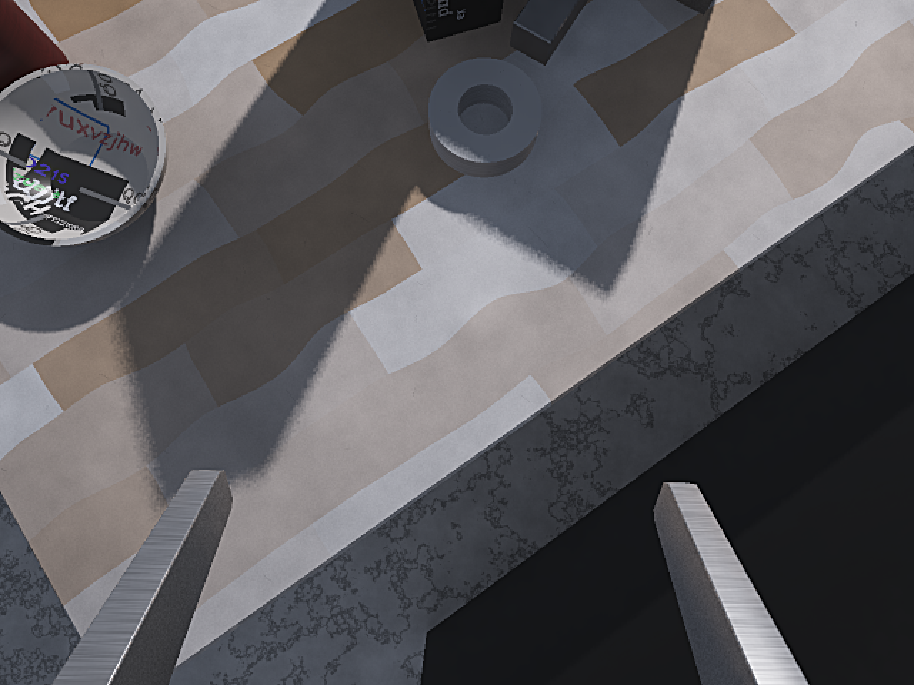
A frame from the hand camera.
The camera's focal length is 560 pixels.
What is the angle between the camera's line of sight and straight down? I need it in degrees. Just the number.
9
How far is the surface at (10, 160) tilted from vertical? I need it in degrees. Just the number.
39
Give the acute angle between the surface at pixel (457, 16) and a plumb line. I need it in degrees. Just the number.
0
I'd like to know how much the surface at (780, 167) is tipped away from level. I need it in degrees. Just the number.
0
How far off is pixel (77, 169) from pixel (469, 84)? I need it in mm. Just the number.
238
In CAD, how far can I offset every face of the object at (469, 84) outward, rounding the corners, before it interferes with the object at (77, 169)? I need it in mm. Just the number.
146
